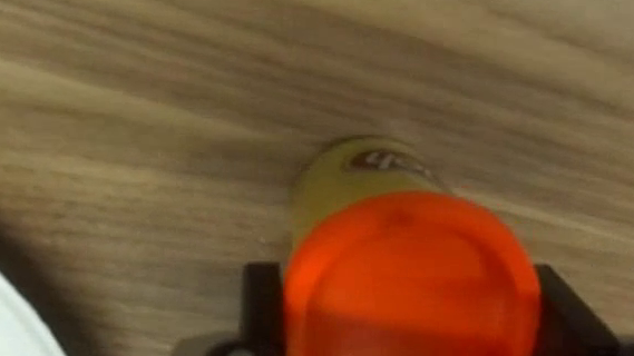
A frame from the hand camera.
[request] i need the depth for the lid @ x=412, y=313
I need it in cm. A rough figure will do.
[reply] Roughly 15 cm.
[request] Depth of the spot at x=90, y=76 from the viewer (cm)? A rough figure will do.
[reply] It's about 19 cm away.
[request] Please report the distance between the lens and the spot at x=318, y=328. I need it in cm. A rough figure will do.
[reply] Depth: 15 cm.
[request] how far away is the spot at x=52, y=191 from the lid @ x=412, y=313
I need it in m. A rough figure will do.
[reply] Best guess: 0.10 m.
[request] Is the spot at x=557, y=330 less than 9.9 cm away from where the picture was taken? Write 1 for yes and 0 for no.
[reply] 0
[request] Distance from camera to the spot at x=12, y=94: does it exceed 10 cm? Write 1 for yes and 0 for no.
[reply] 1
